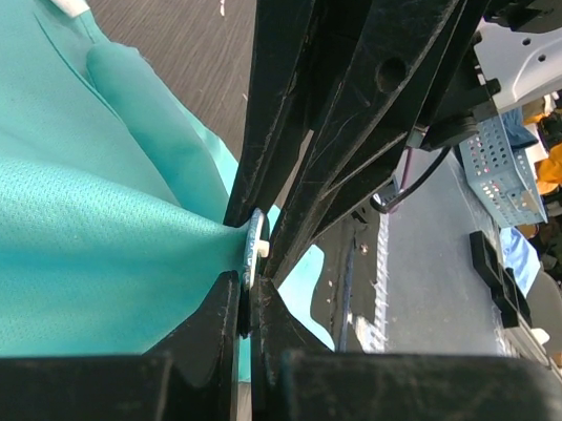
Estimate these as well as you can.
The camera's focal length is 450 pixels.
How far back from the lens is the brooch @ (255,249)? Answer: around 14.0 cm
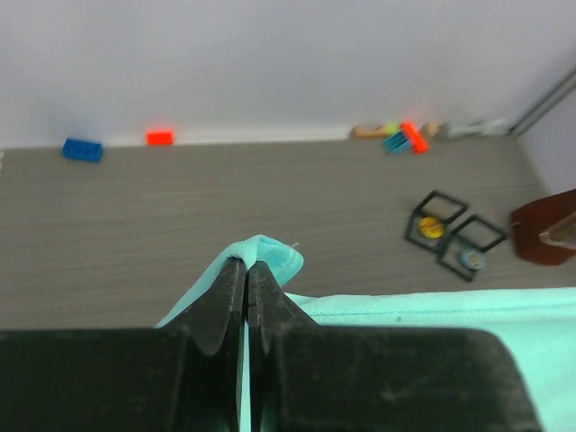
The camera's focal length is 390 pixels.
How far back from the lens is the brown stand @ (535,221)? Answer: around 77.4 cm
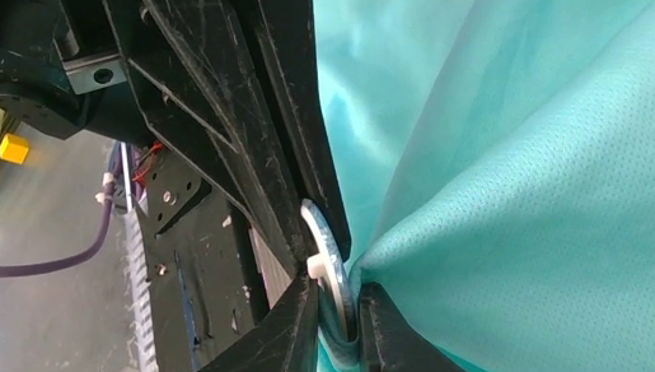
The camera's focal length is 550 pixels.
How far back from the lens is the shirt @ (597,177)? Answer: around 18.5 cm
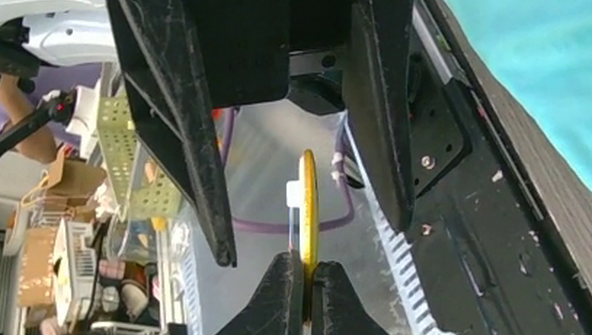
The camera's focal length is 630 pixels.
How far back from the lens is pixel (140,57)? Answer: around 20.9 cm
